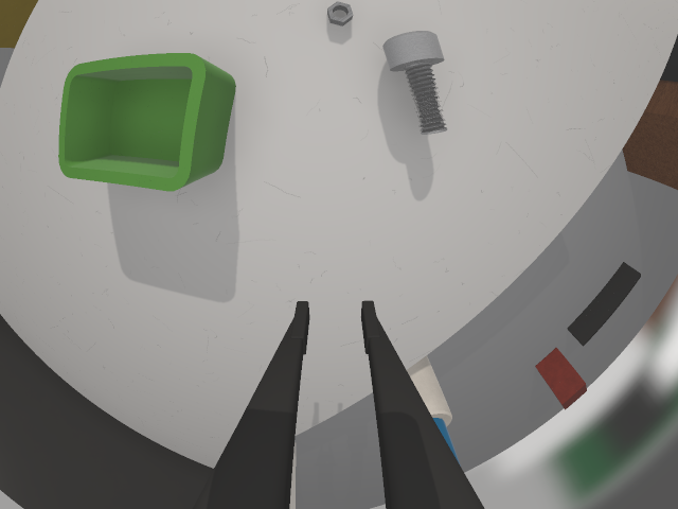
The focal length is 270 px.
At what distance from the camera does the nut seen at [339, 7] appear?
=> 136 mm
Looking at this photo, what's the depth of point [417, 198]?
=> 207 mm
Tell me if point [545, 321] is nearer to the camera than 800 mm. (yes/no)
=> no
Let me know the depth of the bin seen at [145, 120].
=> 158 mm
